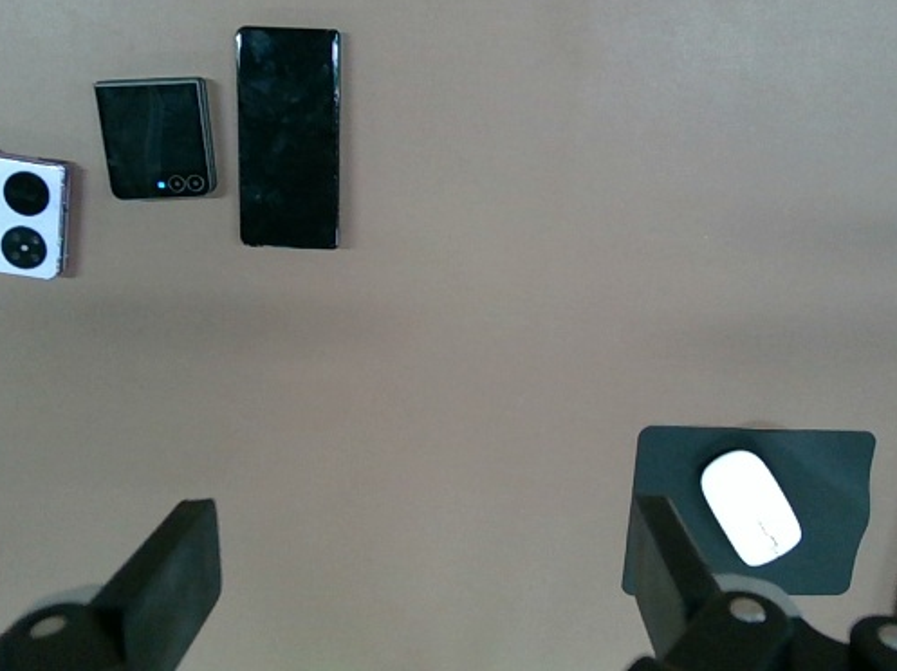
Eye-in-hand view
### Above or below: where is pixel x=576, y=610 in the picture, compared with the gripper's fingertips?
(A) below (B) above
(A) below

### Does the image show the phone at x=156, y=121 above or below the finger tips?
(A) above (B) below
(A) above

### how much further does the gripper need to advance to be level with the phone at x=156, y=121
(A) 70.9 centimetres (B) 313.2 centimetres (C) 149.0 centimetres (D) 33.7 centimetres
(D) 33.7 centimetres

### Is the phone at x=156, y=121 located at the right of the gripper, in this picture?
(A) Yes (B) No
(B) No

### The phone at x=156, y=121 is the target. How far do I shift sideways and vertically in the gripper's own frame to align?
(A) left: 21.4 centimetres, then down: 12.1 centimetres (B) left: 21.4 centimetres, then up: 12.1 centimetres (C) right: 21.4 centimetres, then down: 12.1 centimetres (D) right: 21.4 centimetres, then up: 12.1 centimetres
(B) left: 21.4 centimetres, then up: 12.1 centimetres

